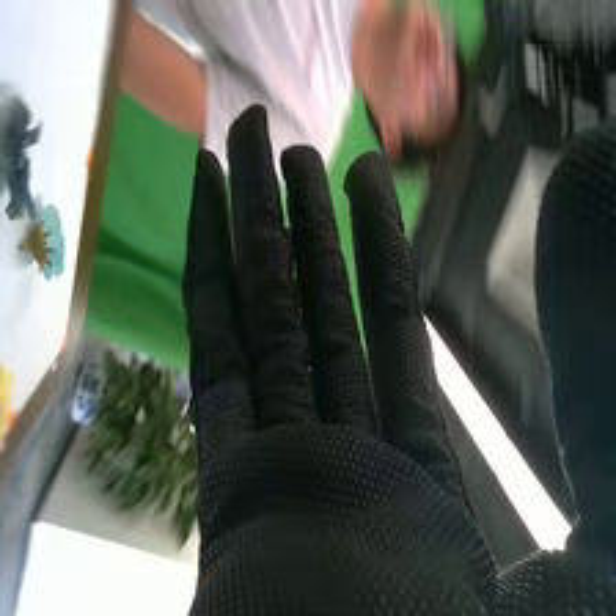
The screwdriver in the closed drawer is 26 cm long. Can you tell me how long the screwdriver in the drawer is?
The screwdriver in the drawer is 26 cm long.

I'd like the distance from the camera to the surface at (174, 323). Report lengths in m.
1.15 metres.

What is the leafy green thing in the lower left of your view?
It is a plant.

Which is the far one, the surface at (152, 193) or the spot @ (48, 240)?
The surface at (152, 193).

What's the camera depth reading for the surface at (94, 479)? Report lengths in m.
2.37 metres.

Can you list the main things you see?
A black glove, a person, a plant, a green backdrop and a white board or surface with decorations.

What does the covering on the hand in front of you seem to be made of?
It seems to be made of a textured, mesh-like fabric.

